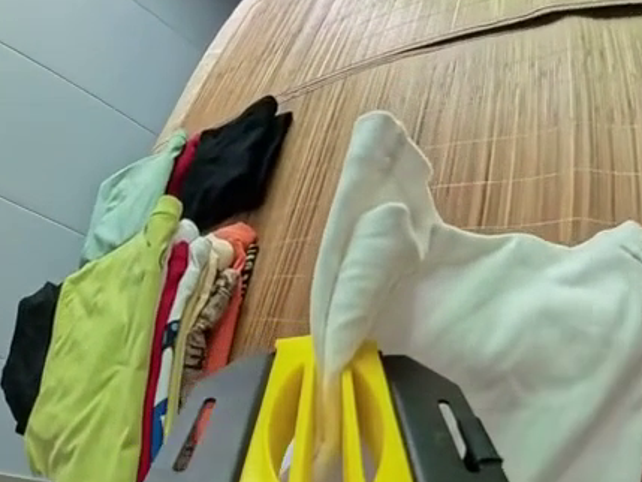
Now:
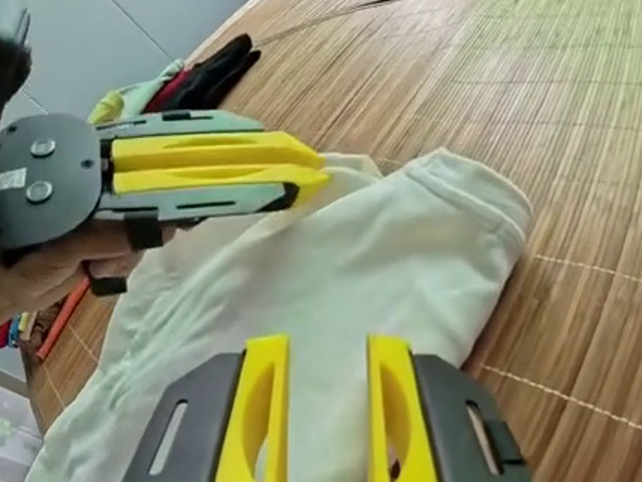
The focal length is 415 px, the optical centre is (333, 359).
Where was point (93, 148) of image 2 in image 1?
moved
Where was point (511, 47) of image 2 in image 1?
[636, 125]
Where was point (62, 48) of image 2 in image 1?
[17, 136]
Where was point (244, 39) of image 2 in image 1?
[268, 102]
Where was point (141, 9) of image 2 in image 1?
[88, 77]
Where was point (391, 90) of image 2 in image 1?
[535, 178]
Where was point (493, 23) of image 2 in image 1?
[598, 89]
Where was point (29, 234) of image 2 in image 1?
moved
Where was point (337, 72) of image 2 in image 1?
[439, 146]
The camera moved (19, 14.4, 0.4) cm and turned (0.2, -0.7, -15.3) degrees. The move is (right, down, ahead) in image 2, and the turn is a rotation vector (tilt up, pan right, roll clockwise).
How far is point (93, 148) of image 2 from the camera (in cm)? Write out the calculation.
Same point in image 1: it moved, so can't triangulate
Depth ≈ 16.0 cm
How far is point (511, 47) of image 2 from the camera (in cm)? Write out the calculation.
Same point in image 1: (636, 125)
Lens distortion: too large to triangulate
Depth ≈ 29.8 cm
